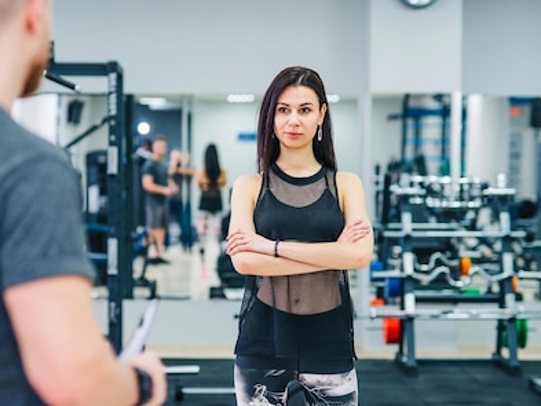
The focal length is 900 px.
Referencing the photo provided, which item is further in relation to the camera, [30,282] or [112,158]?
[112,158]

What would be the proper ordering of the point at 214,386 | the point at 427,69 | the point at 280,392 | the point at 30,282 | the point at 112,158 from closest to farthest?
the point at 30,282, the point at 280,392, the point at 112,158, the point at 214,386, the point at 427,69

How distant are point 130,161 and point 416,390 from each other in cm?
230

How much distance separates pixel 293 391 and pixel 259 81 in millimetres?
3774

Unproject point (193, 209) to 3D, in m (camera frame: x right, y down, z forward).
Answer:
(-0.66, 0.06, 7.68)

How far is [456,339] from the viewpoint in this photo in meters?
7.10

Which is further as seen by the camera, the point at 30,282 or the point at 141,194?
the point at 141,194

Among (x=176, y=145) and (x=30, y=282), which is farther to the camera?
(x=176, y=145)

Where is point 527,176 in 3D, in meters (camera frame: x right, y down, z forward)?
(2.13, -0.22, 7.59)

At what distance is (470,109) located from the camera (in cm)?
712

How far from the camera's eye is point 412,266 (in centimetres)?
627

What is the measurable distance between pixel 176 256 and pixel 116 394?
20.6 feet

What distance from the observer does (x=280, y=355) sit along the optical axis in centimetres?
231

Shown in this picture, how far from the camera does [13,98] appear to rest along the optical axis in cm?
110

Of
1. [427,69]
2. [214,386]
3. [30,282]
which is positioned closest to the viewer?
[30,282]

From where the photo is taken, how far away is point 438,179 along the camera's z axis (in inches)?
244

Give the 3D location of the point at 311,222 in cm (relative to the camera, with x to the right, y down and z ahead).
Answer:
(11, 5, 240)

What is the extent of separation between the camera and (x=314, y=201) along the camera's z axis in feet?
7.95

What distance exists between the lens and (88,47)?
6998 millimetres

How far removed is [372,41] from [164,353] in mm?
2839

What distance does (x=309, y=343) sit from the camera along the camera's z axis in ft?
7.57

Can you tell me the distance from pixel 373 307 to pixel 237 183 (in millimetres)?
3953

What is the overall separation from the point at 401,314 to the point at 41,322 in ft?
17.5
